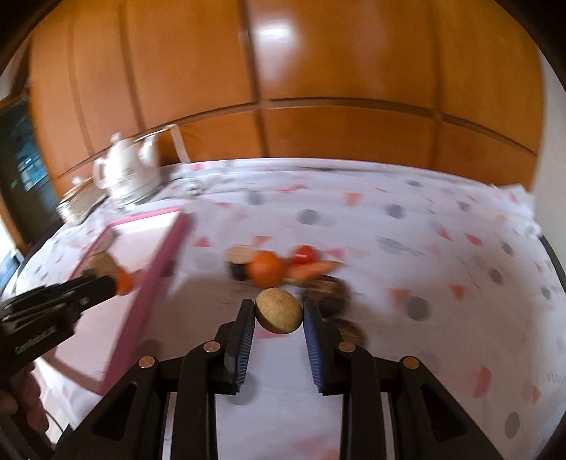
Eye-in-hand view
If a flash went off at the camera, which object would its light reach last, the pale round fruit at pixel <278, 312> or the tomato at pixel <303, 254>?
The tomato
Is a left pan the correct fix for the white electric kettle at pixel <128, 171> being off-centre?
Yes
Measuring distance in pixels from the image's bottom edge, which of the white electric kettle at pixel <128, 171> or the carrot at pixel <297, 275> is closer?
The carrot
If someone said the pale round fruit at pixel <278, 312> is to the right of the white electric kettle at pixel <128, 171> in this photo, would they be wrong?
No
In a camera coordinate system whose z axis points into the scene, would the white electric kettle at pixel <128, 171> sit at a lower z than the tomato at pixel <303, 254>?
No
